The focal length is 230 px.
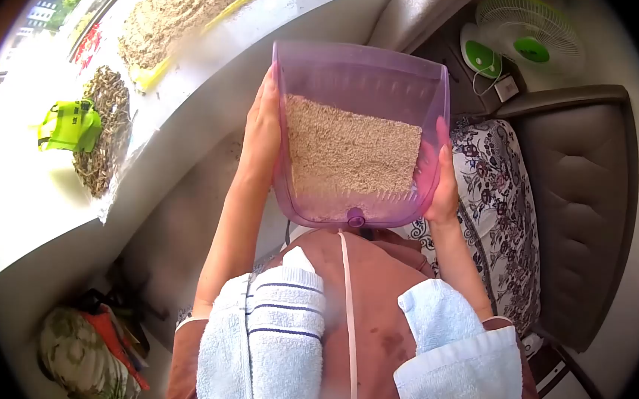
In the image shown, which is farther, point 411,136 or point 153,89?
point 153,89

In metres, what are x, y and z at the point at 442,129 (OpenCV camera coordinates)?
(0.179, -0.104, 0.290)

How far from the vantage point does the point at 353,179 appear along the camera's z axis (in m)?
0.35

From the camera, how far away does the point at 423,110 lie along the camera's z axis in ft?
1.04

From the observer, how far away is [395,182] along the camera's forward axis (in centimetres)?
35.4

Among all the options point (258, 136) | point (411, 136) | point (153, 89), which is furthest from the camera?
point (153, 89)

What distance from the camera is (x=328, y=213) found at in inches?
13.62

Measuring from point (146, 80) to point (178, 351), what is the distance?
742 millimetres

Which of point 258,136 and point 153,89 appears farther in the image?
point 153,89

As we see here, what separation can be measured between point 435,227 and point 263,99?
1.007 feet

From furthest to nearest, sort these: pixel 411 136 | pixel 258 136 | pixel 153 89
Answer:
pixel 153 89
pixel 411 136
pixel 258 136

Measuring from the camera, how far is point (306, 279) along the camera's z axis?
0.20 meters

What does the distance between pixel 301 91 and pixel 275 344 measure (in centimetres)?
30.2

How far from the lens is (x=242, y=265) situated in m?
0.29

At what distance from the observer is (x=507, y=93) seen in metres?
0.68

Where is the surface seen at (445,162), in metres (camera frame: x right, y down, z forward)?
(0.172, -0.052, 0.279)

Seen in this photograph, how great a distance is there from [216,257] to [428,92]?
381mm

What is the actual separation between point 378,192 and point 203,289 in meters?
0.30

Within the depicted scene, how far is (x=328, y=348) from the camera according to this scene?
0.525 ft

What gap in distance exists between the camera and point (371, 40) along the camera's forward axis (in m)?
0.88

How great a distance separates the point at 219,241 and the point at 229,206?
0.159 ft

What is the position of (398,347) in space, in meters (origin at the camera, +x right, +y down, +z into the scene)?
(0.064, 0.120, 0.152)
